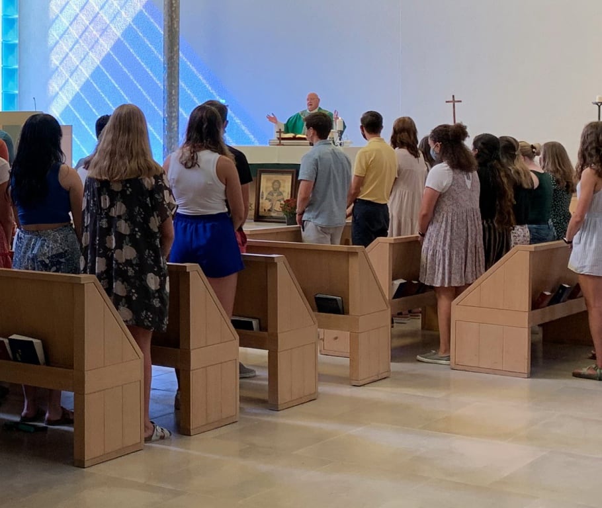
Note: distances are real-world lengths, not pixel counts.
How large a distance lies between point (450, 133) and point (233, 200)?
5.96 feet

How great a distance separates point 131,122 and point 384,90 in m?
9.31

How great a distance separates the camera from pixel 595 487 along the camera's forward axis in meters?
4.02

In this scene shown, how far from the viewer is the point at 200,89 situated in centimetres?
1587

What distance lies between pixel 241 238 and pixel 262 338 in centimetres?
73

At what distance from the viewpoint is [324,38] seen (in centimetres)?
1409

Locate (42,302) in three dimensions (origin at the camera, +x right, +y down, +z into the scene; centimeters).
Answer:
(-107, 20, 425)

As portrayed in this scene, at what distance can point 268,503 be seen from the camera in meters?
3.79

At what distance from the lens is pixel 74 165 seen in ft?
53.5

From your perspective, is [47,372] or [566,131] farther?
[566,131]

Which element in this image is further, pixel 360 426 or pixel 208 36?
pixel 208 36

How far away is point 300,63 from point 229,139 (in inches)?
69.4

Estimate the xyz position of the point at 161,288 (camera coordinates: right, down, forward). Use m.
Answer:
(-0.61, 0.15, 4.47)

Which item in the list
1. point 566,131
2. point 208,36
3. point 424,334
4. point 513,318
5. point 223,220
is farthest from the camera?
point 208,36

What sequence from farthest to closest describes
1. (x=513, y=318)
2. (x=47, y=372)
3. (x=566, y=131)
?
(x=566, y=131)
(x=513, y=318)
(x=47, y=372)

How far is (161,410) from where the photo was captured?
5270 mm

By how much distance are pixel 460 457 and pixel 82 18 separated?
14.4 m

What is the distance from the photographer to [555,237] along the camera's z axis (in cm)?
717

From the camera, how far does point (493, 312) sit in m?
6.22

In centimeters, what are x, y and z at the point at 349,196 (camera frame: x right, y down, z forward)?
(34, -40, 721)

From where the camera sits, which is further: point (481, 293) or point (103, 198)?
point (481, 293)

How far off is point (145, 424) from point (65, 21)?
14.1m

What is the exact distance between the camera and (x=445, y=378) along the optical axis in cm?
611
